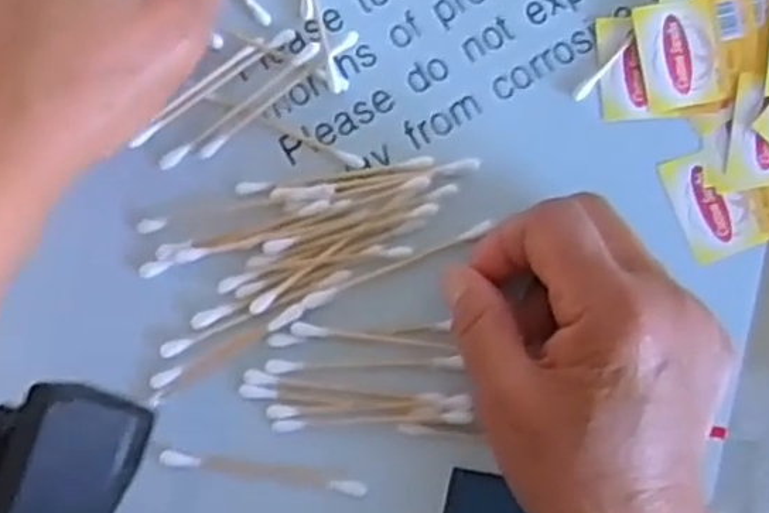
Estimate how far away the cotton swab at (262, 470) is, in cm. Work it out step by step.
Edges: (158, 454), (367, 488)
Real size ~ 7.5 cm
Size in pixels = sqrt((367 - 158)**2 + (488 - 454)**2) = 212 px
Focal length ~ 910 px
Distance = focal length * real size / size in pixels = 910 * 7.5 / 212 = 32.2 cm
